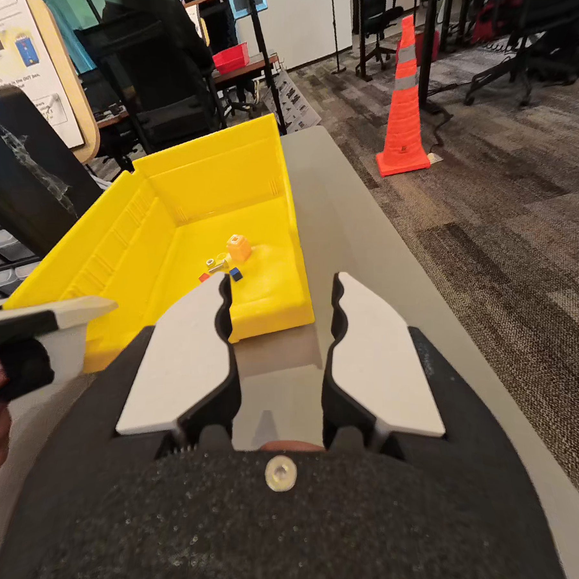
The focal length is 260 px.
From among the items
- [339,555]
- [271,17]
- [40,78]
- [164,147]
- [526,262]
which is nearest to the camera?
[339,555]

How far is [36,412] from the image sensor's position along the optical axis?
23.3 centimetres

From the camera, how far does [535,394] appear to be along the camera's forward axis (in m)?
0.74

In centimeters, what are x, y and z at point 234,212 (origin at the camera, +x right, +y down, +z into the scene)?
(-8.7, -12.0, 40.6)

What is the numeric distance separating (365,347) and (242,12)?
1868 mm

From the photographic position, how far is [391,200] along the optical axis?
152.8cm

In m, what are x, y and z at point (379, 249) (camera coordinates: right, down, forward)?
(0.093, -0.042, 0.274)

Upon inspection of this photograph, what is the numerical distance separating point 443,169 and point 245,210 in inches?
66.73

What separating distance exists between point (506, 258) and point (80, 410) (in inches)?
54.25

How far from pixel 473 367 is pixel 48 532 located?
0.21 metres

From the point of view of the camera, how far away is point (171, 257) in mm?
358

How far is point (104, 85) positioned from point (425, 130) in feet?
9.91

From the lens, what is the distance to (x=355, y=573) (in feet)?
0.12

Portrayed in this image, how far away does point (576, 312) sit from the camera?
0.86m

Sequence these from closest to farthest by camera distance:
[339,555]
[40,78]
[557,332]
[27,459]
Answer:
[339,555]
[27,459]
[40,78]
[557,332]

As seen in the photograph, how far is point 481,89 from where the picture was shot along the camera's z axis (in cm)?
229.8

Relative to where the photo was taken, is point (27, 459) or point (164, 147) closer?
point (27, 459)

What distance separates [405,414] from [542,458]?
139 mm

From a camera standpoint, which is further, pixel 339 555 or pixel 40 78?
pixel 40 78

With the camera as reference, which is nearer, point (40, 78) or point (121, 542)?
point (121, 542)

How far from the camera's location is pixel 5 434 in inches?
6.76

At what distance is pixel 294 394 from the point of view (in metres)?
0.19

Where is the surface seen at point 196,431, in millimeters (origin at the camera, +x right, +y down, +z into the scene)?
(-24, 36, 64)
